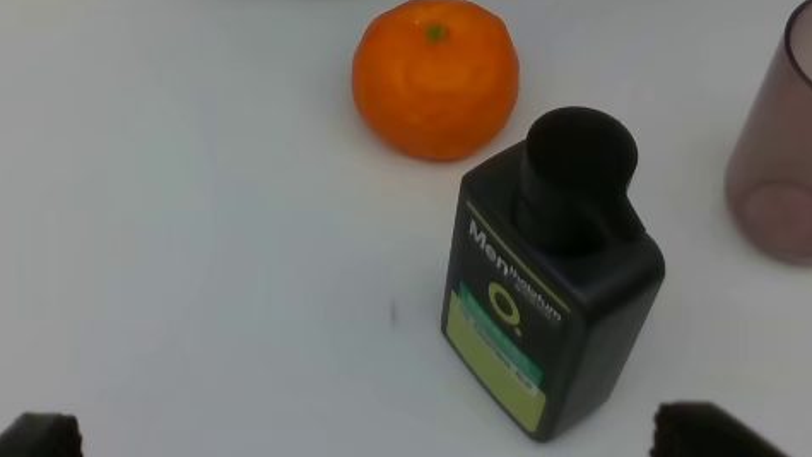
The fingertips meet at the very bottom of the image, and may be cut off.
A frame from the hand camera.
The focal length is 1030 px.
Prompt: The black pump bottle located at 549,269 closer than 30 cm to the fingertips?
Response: yes

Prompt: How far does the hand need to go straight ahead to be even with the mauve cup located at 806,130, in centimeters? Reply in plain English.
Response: To be level with the mauve cup located at 806,130, the gripper must still advance 25.0 cm.

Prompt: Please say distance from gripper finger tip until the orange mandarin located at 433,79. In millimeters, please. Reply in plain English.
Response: The orange mandarin located at 433,79 is located 324 mm from the end effector's fingertips.

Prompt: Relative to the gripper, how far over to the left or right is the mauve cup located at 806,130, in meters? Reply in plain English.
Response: To be in line with the mauve cup located at 806,130, the fingertips should slide 0.166 m to the right.

